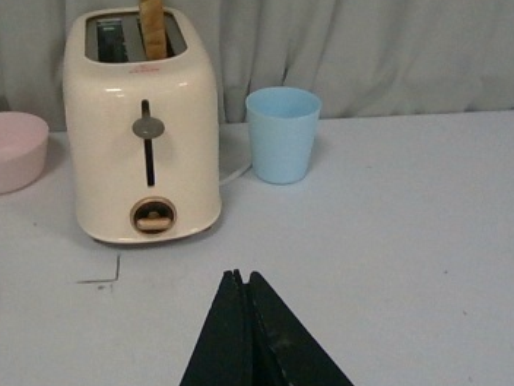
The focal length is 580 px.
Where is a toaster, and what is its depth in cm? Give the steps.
Pixel: (143, 122)
Endpoints: (67, 130), (216, 120)
Span in pixels = √((216 − 67)² + (130 − 120)²) = 149 px
Actual span ≈ 12.2 cm
Depth = focal length × actual span ÷ span in pixels = 580 × 12.2 ÷ 149 = 47.5 cm
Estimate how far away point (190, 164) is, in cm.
48.4
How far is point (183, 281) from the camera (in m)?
0.484
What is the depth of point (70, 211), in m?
0.577
